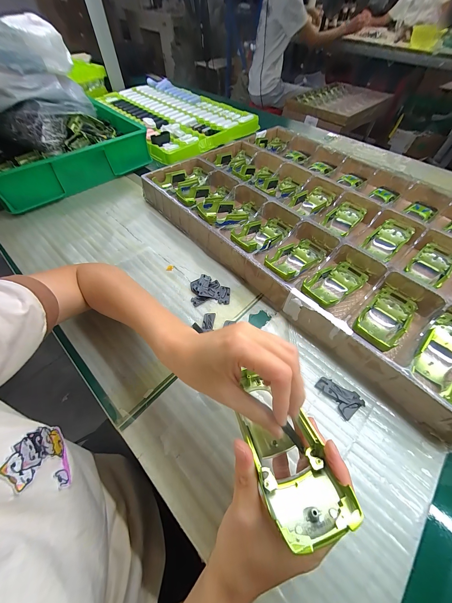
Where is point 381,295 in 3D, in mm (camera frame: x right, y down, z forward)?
(249, -10, 347)

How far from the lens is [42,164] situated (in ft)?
1.425

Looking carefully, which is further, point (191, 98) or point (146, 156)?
point (191, 98)

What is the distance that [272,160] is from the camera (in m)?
0.538

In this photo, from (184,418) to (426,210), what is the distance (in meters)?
0.573

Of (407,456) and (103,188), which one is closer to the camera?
(407,456)

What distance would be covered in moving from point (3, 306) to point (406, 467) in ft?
1.426

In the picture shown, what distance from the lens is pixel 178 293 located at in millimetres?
356

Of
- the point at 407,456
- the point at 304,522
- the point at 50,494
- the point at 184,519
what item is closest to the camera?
the point at 304,522

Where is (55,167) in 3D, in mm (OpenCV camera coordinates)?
(-347, -274, 440)

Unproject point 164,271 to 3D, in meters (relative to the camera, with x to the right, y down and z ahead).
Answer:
(-0.109, -0.053, 0.384)

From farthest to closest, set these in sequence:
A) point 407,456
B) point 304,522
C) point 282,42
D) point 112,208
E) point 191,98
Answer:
point 282,42, point 191,98, point 112,208, point 407,456, point 304,522

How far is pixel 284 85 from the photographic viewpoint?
1.701 meters

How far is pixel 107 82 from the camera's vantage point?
34.05 inches

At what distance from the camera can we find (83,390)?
1.139 m

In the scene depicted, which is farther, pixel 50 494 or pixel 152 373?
pixel 152 373

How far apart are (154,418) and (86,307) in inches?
6.64

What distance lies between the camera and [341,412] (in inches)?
10.18

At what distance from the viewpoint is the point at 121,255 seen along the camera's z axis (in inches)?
15.73

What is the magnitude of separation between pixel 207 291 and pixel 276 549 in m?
0.282

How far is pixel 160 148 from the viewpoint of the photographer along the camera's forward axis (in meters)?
0.626

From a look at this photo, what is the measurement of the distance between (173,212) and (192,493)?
1.430ft

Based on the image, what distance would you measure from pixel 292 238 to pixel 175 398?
13.06 inches
